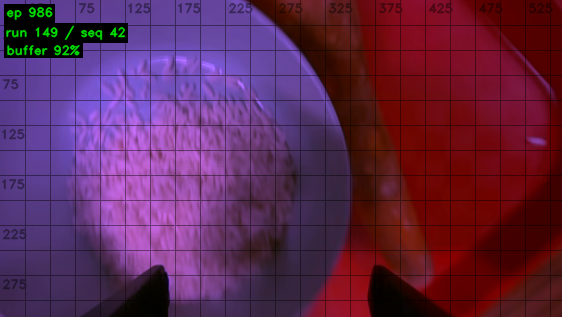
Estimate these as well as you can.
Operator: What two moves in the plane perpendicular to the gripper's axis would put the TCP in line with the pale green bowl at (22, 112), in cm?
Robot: Left by 8.1 cm / up by 4.5 cm
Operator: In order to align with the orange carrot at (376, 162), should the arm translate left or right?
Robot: Right
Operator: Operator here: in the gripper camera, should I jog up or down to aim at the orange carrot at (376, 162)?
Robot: Up
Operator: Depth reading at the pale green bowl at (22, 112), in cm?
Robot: 10.1 cm
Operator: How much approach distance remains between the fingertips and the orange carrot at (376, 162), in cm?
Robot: 2.6 cm
